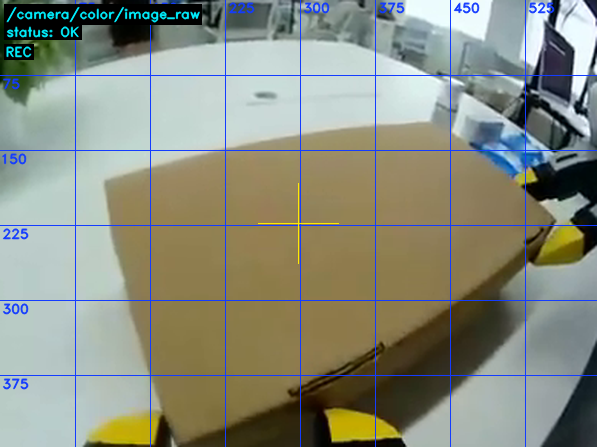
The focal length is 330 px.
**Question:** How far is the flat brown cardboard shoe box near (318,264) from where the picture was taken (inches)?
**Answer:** ~5.3 inches.

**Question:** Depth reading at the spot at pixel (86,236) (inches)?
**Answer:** ~9.9 inches.

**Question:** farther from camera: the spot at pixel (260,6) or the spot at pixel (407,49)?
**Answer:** The spot at pixel (407,49).

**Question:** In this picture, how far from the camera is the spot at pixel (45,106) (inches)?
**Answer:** ~20.8 inches.

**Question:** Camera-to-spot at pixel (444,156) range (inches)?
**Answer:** ~9.3 inches.

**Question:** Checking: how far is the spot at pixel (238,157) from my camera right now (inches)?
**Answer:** ~7.6 inches.

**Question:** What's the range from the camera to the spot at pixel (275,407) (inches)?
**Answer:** ~3.6 inches.

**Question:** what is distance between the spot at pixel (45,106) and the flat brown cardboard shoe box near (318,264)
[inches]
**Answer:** ~29.2 inches.

